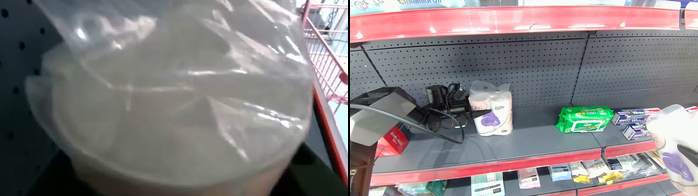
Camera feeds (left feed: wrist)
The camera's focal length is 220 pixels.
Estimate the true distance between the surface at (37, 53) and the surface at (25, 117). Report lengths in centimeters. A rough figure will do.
about 6 centimeters
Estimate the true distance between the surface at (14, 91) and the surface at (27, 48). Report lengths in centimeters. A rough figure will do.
about 4 centimeters
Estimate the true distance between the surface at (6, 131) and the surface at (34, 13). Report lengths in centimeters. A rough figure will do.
about 11 centimeters
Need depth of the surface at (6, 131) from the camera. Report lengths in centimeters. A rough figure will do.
about 18 centimeters
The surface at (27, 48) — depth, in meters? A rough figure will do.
about 0.19 meters
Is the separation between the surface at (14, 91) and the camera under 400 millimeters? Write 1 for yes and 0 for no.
1
